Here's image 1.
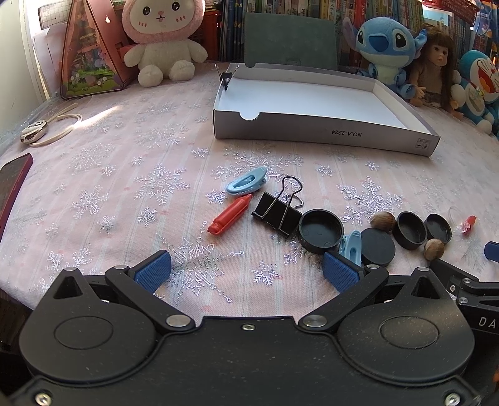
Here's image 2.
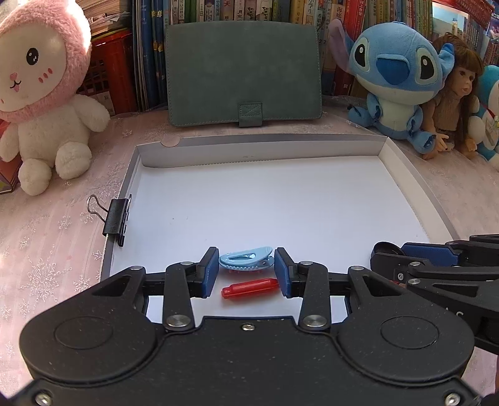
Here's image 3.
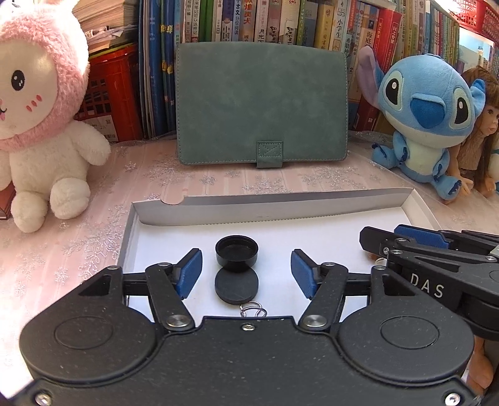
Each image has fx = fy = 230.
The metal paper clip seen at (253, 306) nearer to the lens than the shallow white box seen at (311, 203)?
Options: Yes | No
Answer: Yes
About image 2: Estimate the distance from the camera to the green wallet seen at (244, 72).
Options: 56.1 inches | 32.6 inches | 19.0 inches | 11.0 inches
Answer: 11.0 inches
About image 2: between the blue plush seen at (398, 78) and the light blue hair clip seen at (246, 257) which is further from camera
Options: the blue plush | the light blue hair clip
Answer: the blue plush
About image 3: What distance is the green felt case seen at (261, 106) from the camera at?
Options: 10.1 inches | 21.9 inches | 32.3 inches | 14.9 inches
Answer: 10.1 inches
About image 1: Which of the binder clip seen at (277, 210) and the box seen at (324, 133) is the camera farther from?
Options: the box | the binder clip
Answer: the box
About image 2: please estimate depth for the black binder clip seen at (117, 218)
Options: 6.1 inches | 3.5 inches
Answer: 6.1 inches
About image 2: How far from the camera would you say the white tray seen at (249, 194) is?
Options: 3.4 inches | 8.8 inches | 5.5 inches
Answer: 8.8 inches
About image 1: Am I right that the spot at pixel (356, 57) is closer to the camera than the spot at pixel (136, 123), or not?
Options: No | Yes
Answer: No
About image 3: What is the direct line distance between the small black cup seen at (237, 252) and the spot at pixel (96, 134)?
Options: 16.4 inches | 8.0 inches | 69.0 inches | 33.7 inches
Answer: 8.0 inches
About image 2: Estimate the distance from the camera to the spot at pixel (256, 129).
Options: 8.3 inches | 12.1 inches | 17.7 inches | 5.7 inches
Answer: 12.1 inches
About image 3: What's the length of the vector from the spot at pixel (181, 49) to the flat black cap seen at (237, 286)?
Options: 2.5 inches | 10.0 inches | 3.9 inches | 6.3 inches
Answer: 10.0 inches
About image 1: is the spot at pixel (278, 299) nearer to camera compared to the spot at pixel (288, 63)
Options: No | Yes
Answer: Yes
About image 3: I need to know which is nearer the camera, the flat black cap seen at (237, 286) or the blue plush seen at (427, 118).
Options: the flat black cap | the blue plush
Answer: the flat black cap
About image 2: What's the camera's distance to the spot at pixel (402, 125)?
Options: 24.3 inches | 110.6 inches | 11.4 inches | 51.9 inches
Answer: 11.4 inches
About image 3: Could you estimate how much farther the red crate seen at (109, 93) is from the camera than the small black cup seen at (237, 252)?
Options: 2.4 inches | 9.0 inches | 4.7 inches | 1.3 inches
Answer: 2.4 inches
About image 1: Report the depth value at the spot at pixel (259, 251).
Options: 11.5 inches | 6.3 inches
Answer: 6.3 inches
